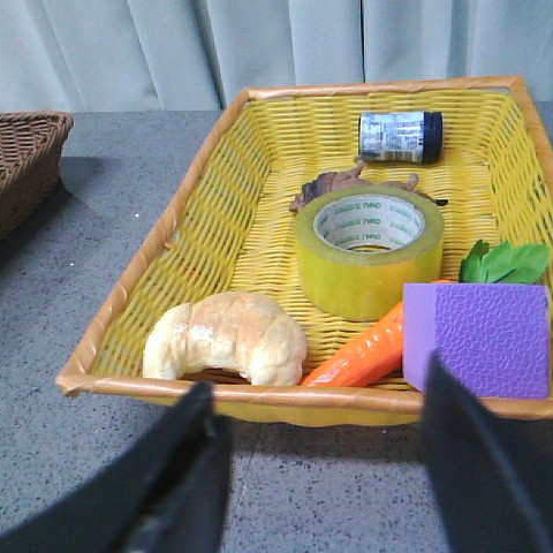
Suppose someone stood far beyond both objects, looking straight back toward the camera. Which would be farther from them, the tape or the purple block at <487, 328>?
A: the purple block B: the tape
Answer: A: the purple block
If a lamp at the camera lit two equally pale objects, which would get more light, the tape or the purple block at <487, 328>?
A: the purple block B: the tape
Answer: A: the purple block
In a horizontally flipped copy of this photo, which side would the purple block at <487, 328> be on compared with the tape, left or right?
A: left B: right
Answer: A: left
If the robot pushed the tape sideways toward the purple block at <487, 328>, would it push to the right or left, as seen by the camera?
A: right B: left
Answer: A: right
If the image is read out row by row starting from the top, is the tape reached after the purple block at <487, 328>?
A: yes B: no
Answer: B: no
